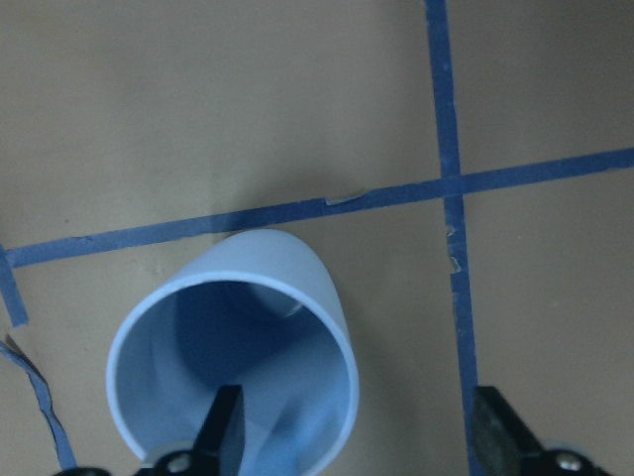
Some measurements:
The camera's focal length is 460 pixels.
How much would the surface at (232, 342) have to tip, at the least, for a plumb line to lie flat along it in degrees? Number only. 10
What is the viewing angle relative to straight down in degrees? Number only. 15
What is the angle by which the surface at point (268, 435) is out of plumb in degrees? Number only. 2
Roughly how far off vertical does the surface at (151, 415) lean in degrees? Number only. 5
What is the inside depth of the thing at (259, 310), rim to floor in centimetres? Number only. 10.5
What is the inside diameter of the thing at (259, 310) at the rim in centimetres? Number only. 7.5
